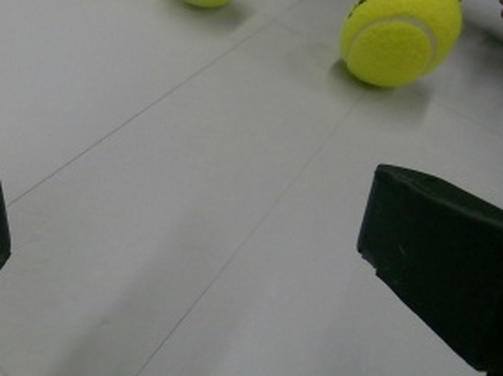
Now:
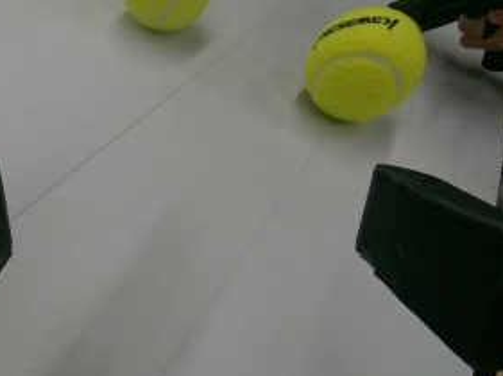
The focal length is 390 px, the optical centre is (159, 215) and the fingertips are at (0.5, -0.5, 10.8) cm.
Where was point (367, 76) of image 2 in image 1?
[402, 37]
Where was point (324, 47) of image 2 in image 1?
[360, 13]
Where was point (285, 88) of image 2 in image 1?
[321, 59]
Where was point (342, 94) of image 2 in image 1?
[377, 57]
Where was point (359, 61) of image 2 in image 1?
[394, 23]
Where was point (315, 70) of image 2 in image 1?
[351, 36]
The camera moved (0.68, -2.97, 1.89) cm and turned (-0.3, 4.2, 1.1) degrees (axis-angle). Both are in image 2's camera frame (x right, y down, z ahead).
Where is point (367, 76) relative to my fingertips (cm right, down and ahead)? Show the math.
Match in image 1: (402, 37)
Lens distortion: small
With the camera's turn undone = (402, 37) rotated by (0.3, -4.2, -1.1) degrees = (361, 38)
Disparity in y = 38 − 76 = -38 px
Pixels from centre = 38 − 215 = -177 px
Depth = (focal length × move down − pixels from centre × move ahead) / disparity = (390 × (-2.97) − (-177) × 1.89) / (-38) = (-1158.3 − (-334.53)) / (-38) = -823.77 / (-38) = 21.7 cm
Right of the camera = (x − centre x) × depth / focal length = (367 − 159) × 21.7 / 390 = 11.6 cm
Down from the camera = (y − centre y) × depth / focal length = (76 − 215) × 21.7 / 390 = -7.7 cm
From the fingertips = (right, down, depth) − fingertips = (11.6, -7.7, 21.7) − (0.5, -0.5, 10.8) = (11.1, -7.2, 10.9) cm
Would the fingertips close on that exact spot? no
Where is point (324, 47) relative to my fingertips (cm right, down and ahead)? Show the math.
Match in image 1: (360, 13)
Lens distortion: small
With the camera's turn undone = (360, 13) rotated by (0.3, -4.2, -1.1) degrees = (322, 14)
Disparity in y = 14 − 47 = -33 px
Pixels from centre = 14 − 215 = -201 px
Depth = (focal length × move down − pixels from centre × move ahead) / disparity = (390 × (-2.97) − (-201) × 1.89) / (-33) = (-1158.3 − (-379.89)) / (-33) = -778.41 / (-33) = 23.6 cm
Right of the camera ≈ 10.1 cm
Down from the camera ≈ -10.3 cm
From the fingertips = (right, down, depth) − fingertips = (10.1, -10.3, 23.6) − (0.5, -0.5, 10.8) = (9.6, -9.8, 12.8) cm
Would the fingertips close on that exact spot? no
